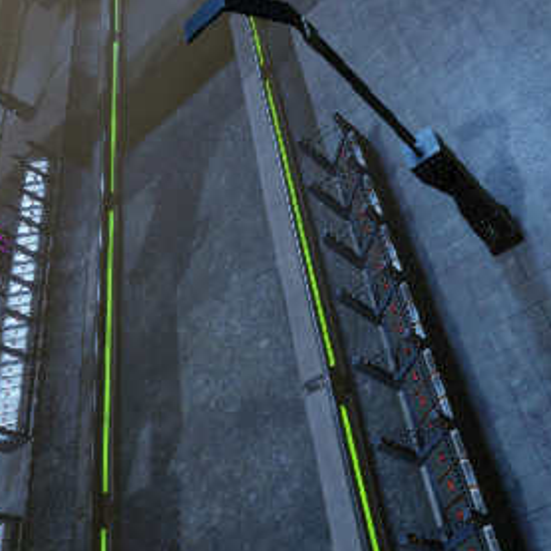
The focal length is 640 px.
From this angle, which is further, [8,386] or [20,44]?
[20,44]

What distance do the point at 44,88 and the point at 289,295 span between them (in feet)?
65.3

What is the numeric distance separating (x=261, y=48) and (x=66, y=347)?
10.2 m

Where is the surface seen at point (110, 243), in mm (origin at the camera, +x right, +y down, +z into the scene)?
(-5037, -987, 19635)

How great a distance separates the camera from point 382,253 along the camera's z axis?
9.46 m

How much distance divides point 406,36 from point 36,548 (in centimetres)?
1389

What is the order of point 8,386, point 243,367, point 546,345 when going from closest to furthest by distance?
point 546,345 → point 243,367 → point 8,386

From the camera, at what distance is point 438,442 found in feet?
27.2

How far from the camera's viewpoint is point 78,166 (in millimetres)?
22927

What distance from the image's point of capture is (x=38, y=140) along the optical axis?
25.3 m

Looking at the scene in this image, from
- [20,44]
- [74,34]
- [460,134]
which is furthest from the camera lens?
[20,44]

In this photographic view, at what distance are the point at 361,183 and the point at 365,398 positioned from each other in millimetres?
3796

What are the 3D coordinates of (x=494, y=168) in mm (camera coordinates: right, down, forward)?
(3550, -1741, 10195)

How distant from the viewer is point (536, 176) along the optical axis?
31.6ft

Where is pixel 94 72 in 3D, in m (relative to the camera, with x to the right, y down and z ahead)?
(-7.49, -8.46, 26.56)

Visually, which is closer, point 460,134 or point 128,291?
point 460,134

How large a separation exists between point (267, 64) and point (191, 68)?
4.51 meters

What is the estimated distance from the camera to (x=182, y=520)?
43.2 ft

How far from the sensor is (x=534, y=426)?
8.14 m

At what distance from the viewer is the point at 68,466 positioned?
1597 cm

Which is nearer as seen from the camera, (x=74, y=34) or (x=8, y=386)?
(x=8, y=386)

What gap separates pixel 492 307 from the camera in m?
9.22

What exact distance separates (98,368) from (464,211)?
432 inches
